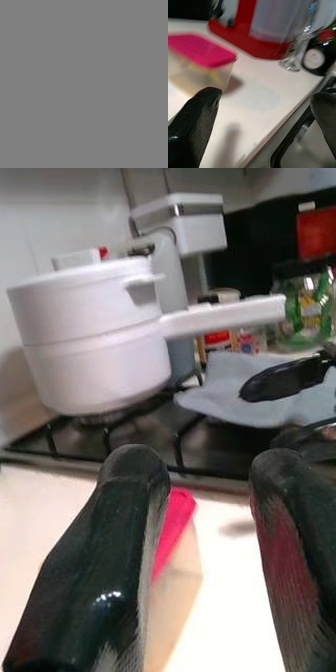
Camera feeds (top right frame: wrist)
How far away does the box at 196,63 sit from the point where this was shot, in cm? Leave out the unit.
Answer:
17.2
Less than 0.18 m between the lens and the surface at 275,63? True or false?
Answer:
False
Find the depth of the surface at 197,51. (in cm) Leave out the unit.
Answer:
18.6
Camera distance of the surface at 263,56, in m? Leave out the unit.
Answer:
0.402
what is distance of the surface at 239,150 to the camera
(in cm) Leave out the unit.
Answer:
16.1
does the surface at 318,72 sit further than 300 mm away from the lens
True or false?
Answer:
True
